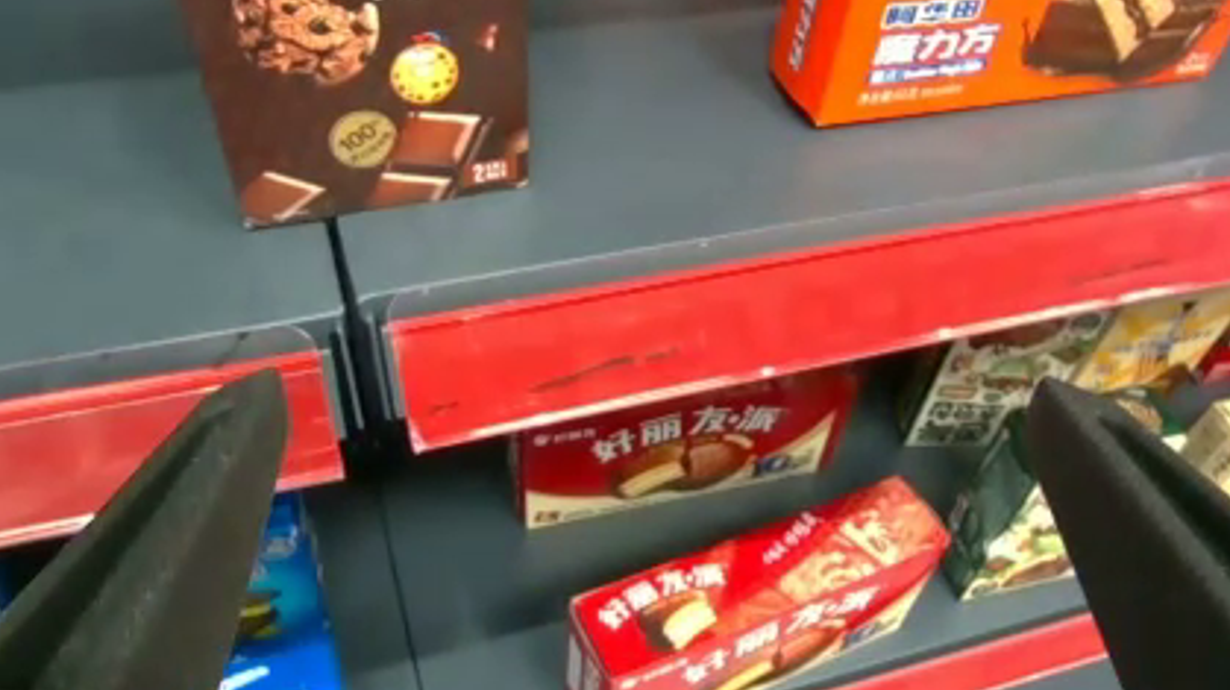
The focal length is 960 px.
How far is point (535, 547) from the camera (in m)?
0.689
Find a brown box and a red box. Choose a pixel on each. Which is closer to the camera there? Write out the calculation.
Brown box: pixel (353, 4), depth ≈ 23.2 cm
Red box: pixel (700, 629), depth ≈ 54.4 cm
Compare the depths: 23.2 < 54.4
Closer: brown box
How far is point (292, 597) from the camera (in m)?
0.529
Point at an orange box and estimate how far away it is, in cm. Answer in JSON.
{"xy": [967, 7], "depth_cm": 30.3}
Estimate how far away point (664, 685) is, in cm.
54.7
